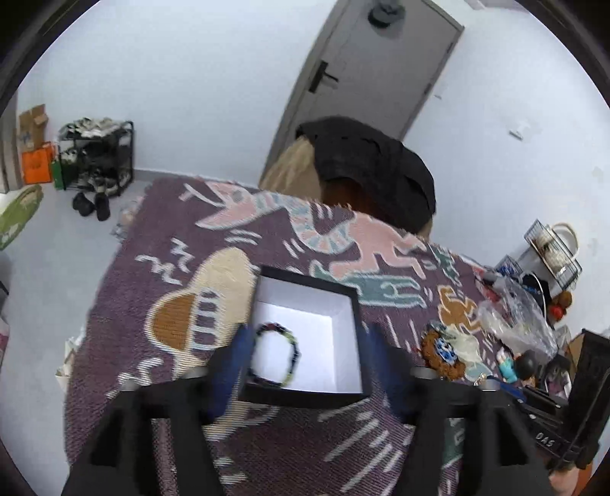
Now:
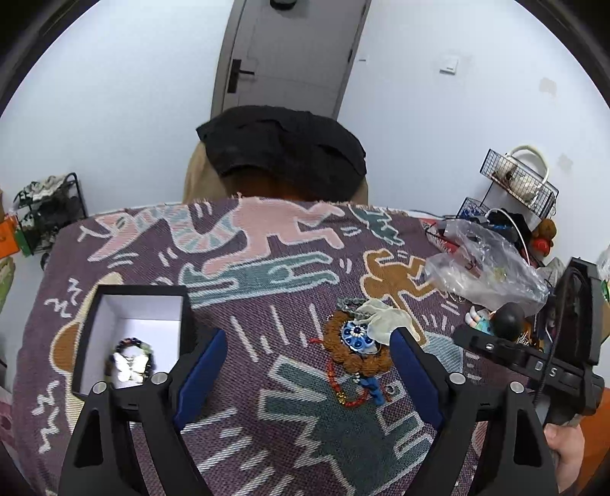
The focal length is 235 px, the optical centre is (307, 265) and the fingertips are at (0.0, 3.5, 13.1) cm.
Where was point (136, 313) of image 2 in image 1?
[277, 299]
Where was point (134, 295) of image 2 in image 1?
[298, 284]
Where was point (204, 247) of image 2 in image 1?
[326, 248]
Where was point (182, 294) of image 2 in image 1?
[349, 294]
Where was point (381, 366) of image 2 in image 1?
[458, 375]
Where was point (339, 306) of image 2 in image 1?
[432, 326]
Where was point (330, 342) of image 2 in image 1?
[428, 351]
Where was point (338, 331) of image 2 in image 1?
[433, 345]
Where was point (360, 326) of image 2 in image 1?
[447, 344]
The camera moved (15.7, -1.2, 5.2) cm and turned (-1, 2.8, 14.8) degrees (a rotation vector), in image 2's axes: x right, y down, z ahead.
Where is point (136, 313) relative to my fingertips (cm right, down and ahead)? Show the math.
In image 1: (277, 299)
Lens distortion: too large to triangulate
Depth ~ 20.5 cm
Right of the camera ~ -18.8 cm
Down from the camera ~ 5.3 cm
From the fingertips = (right, down, depth) - fingertips = (-18.8, 5.3, 20.5) - (0.0, 3.5, 13.1) = (-18.8, 1.8, 7.4) cm
Between the fingers? no
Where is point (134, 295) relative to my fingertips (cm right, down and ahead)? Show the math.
In image 1: (298, 284)
Lens distortion: too large to triangulate
Depth ~ 18.6 cm
Right of the camera ~ -17.2 cm
Down from the camera ~ 3.0 cm
From the fingertips = (right, down, depth) - fingertips = (-17.2, 3.0, 18.6) - (0.0, 3.5, 13.1) = (-17.2, -0.5, 5.5) cm
Between the fingers? no
